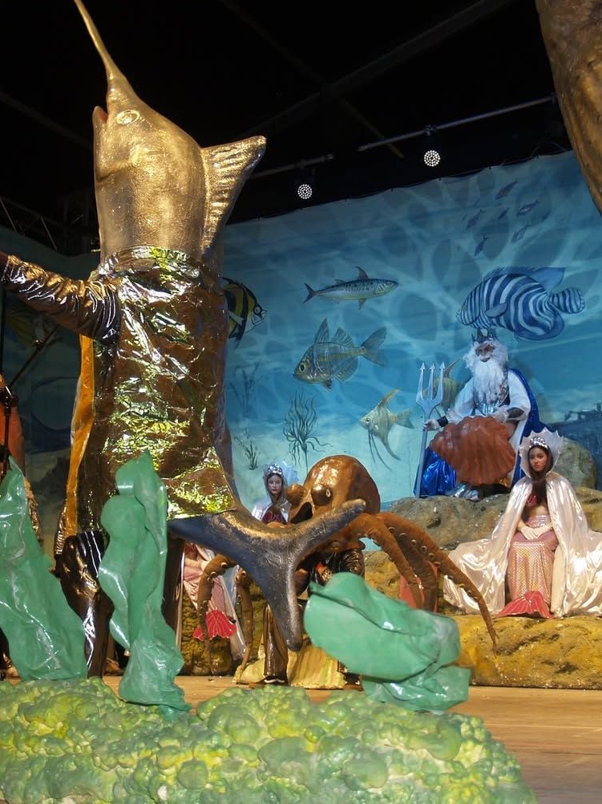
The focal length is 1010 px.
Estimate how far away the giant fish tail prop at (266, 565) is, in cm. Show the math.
Opposite edges: (169, 521), (354, 520)
Real size ≈ 33.0 cm
Size in the image = sqrt((354 - 169)^2 + (521 - 520)^2) = 185 px
Depth = focal length * real size / size in the image = 1010 * 33.0 / 185 = 180.2 cm
